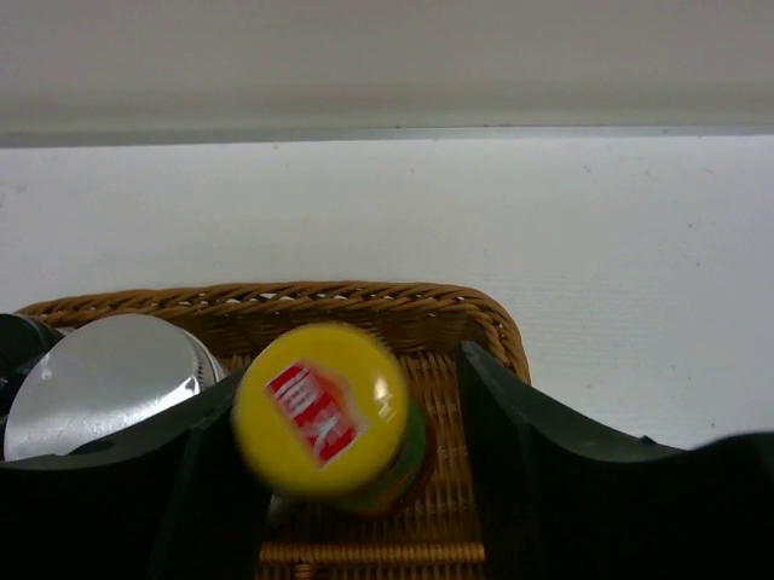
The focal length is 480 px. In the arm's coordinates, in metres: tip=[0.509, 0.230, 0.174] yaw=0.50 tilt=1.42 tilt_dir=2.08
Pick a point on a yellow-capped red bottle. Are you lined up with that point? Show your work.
Yellow-capped red bottle: pixel (331, 428)
Going straight down, the gripper lands at: (402, 457)
Error right in the picture ≈ -0.001 m
Error up in the picture ≈ -0.037 m, after correcting for the viewing angle (in raw pixels, the point is above the landing spot)
Picture right, in the arm's axes = (cos(yaw), sin(yaw)) = (cos(0.50), sin(0.50)) = (0.878, 0.479)
Picture up, in the arm's axes = (-sin(yaw), cos(yaw)) = (-0.479, 0.878)
Move = error right * picture right + error up * picture up = -0.001 * (0.878, 0.479) + (-0.037) * (-0.479, 0.878) = (0.017, -0.033) m
Target = tip + move = (0.509, 0.230) + (0.017, -0.033) = (0.526, 0.197) m
Distance to move = sqrt(0.017^2 + (-0.033)^2) = 0.037 m
Lined up (within 0.02 m)? 0.037 >= 0.02, so no
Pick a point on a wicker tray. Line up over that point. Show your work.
Wicker tray: pixel (423, 320)
Going straight down, the gripper lands at: (402, 457)
Error right in the picture ≈ 0.016 m
Error up in the picture ≈ 0.063 m
Picture right, in the arm's axes = (cos(yaw), sin(yaw)) = (cos(0.50), sin(0.50)) = (0.878, 0.479)
Picture up, in the arm's axes = (-sin(yaw), cos(yaw)) = (-0.479, 0.878)
Move = error right * picture right + error up * picture up = 0.016 * (0.878, 0.479) + 0.063 * (-0.479, 0.878) = (-0.016, 0.063) m
Target = tip + move = (0.509, 0.230) + (-0.016, 0.063) = (0.493, 0.293) m
Distance to move = sqrt((-0.016)^2 + 0.063^2) = 0.065 m
Lined up already (within 0.02 m)? 0.065 >= 0.02, so no
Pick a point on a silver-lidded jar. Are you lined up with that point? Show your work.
Silver-lidded jar: pixel (125, 367)
Going straight down, the gripper lands at: (402, 457)
Error right in the picture ≈ -0.071 m
Error up in the picture ≈ -0.008 m, after correcting for the viewing angle (in raw pixels, the point is above the landing spot)
Picture right, in the arm's axes = (cos(yaw), sin(yaw)) = (cos(0.50), sin(0.50)) = (0.878, 0.479)
Picture up, in the arm's axes = (-sin(yaw), cos(yaw)) = (-0.479, 0.878)
Move = error right * picture right + error up * picture up = -0.071 * (0.878, 0.479) + (-0.008) * (-0.479, 0.878) = (-0.059, -0.041) m
Target = tip + move = (0.509, 0.230) + (-0.059, -0.041) = (0.450, 0.189) m
Distance to move = sqrt((-0.059)^2 + (-0.041)^2) = 0.072 m
Lined up (within 0.02 m)? 0.072 >= 0.02, so no
